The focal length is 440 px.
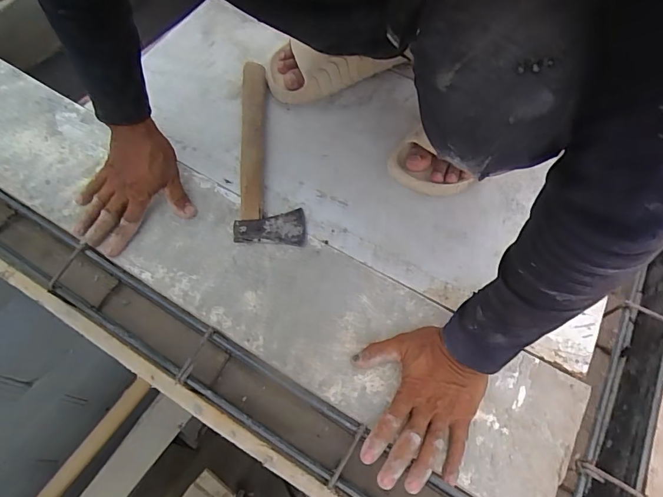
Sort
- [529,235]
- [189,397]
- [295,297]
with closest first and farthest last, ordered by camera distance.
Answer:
[529,235] < [189,397] < [295,297]

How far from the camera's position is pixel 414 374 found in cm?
48.0

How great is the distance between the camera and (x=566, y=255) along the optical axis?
12.82 inches

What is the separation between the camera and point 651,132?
231mm

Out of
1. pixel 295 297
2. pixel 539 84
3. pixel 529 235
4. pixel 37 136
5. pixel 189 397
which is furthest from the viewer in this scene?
pixel 37 136

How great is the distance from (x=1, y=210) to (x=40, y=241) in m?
0.098

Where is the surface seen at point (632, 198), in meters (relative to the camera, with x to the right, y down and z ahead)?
(0.183, -0.031, 0.266)

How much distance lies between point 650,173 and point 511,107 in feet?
0.281

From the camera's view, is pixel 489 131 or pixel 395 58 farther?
pixel 395 58

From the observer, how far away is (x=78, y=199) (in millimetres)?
591

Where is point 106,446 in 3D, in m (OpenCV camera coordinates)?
(-0.893, 0.786, 1.732)

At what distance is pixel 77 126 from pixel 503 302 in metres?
0.634

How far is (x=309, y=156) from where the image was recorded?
66.2cm

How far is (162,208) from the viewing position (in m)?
0.600

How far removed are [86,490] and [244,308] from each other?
1605 millimetres

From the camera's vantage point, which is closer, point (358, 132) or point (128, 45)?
point (128, 45)

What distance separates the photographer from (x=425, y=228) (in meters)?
0.614

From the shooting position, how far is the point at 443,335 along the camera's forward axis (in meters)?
0.492

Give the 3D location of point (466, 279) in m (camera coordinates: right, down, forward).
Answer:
(0.177, 0.041, 0.574)

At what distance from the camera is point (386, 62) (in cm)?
70.3

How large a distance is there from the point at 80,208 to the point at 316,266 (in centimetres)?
32.7

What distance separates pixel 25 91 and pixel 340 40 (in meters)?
0.485

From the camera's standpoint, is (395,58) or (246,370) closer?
(246,370)
